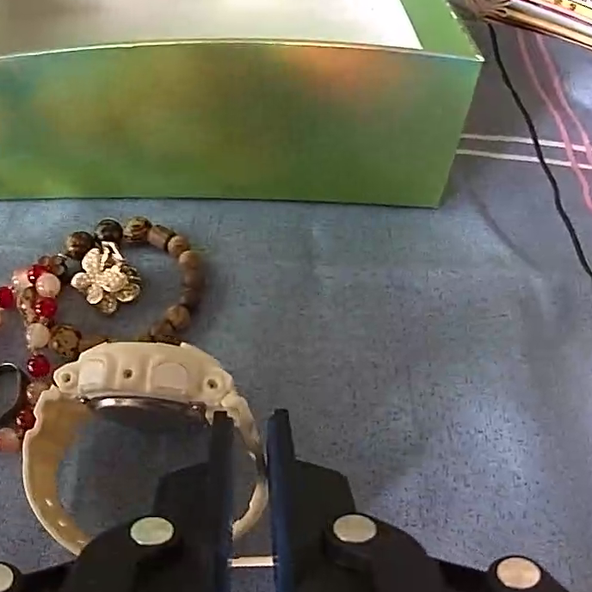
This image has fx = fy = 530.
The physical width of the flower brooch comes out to 2 cm.
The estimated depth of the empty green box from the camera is 19 cm.
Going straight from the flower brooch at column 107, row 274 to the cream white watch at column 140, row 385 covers 6 cm.
